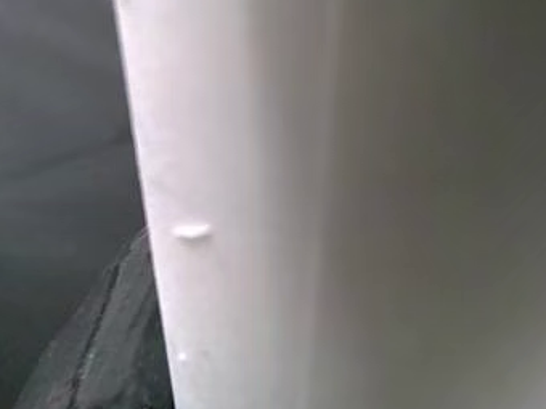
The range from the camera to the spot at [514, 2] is 0.042 meters.
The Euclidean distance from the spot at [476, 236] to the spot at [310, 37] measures 0.021 meters.
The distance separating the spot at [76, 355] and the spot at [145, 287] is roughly 0.010 meters.
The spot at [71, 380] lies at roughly 0.063 meters from the camera.
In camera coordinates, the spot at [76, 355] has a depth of 0.065 meters.
